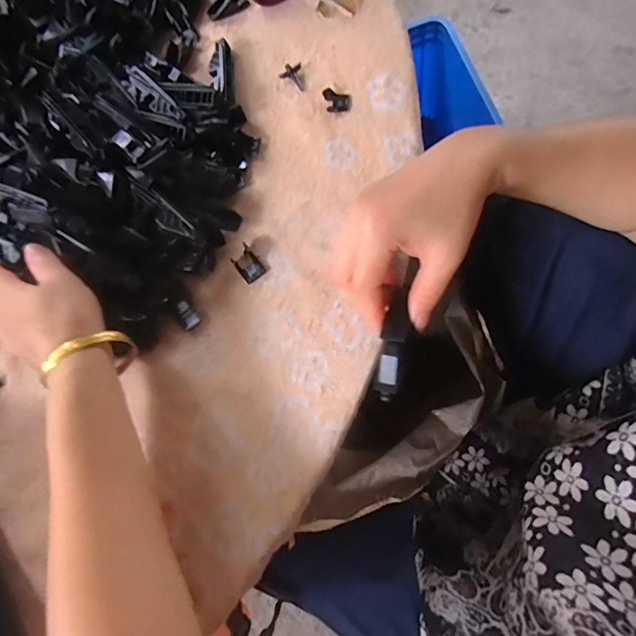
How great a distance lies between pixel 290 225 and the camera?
345 millimetres

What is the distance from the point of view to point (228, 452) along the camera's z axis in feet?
0.996

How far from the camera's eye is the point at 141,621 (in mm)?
220

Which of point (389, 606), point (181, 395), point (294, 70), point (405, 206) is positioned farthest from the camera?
point (389, 606)

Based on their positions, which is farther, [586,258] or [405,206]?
[586,258]

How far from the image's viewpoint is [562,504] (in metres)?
0.287

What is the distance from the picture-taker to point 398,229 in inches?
10.28

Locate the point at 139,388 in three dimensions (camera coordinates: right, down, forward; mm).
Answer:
(-134, 53, 325)

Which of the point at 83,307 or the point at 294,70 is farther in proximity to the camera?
the point at 294,70

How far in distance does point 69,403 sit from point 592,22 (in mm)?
1524

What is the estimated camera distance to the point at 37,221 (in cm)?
31.3

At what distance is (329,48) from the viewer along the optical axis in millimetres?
383

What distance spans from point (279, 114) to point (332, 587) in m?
0.494

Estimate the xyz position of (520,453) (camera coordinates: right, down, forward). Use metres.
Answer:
(0.189, 0.126, 0.404)

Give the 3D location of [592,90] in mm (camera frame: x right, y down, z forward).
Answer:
(740, -612, 1165)

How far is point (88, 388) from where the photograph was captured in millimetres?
262

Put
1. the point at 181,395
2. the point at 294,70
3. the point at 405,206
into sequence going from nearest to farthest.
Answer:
the point at 405,206
the point at 181,395
the point at 294,70

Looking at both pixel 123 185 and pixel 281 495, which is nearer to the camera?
pixel 281 495

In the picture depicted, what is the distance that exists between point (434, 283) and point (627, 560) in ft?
0.615

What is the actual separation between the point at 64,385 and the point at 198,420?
0.092 meters

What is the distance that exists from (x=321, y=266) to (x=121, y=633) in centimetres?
25.0

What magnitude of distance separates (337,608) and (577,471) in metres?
0.332

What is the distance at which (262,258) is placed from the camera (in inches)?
13.43
